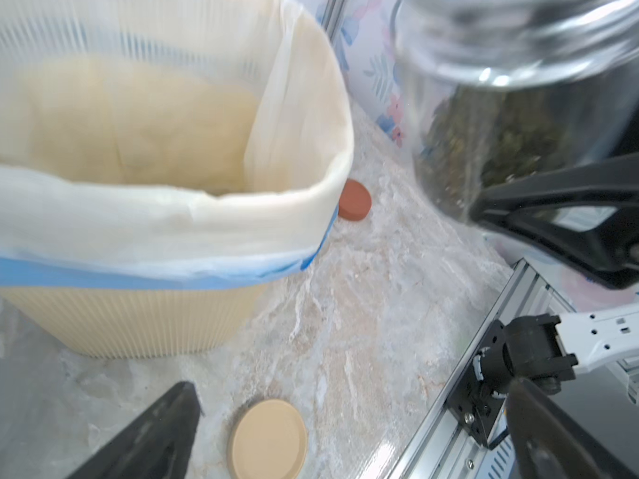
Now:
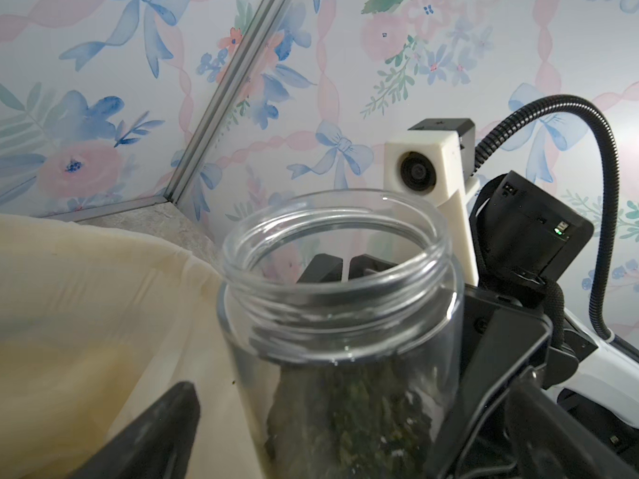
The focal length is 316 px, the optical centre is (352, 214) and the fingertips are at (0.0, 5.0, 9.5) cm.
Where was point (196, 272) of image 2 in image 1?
[290, 9]
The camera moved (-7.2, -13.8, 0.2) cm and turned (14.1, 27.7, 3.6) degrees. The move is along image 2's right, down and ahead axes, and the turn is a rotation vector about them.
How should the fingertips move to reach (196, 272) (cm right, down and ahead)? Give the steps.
In image 1: (290, 9)
Lens distortion: small, but non-square pixels can throw off triangulation
Depth ~ 25.6 cm
Right of the camera ~ -12.6 cm
Down from the camera ~ 4.4 cm
Offset = (right, down, depth) - fingertips = (-12.6, 4.4, 25.6) - (0.0, 5.0, 9.5) = (-12.6, -0.6, 16.1) cm
Is that point where the fingertips would close? no
